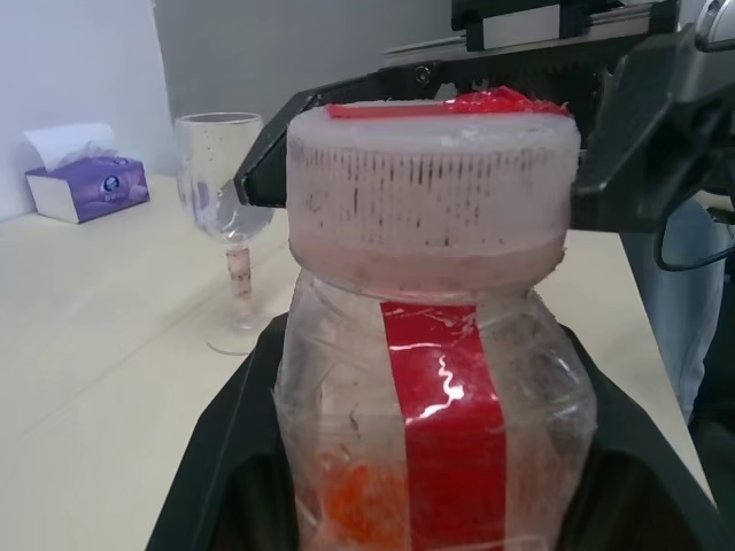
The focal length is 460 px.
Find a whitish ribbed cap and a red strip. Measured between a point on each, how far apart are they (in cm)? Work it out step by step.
Whitish ribbed cap: pixel (450, 203), depth ≈ 5.5 cm
Red strip: pixel (467, 467), depth ≈ 5.8 cm
Gap across the image ≈ 3.3 cm
Depth gap = 5.8 - 5.5 = 0.3 cm
Distance = √(gap across the image² + depth gap²) = √(3.3² + 0.3²) = 3.3 cm
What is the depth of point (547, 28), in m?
0.11
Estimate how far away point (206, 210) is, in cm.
30.7
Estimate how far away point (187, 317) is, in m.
0.39
